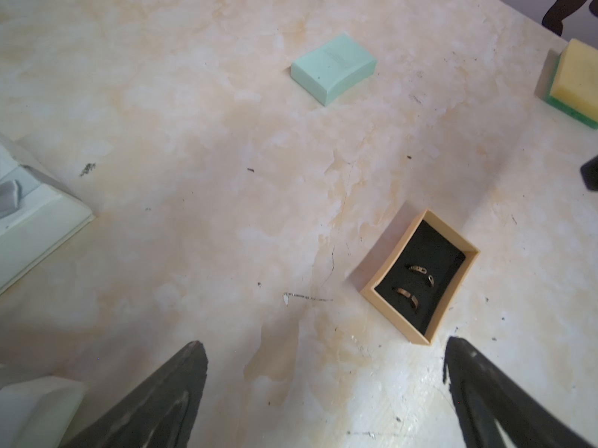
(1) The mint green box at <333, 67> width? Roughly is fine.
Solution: 5 centimeters
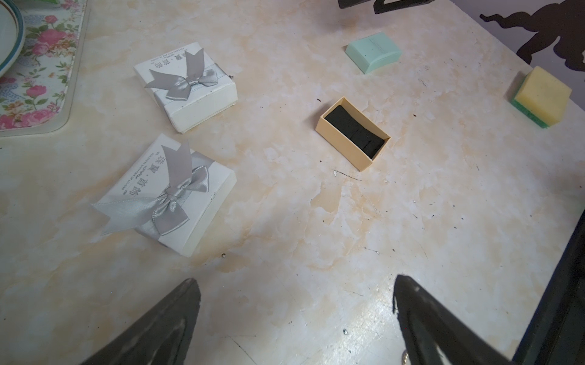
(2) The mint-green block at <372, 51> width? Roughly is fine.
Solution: 5 centimeters
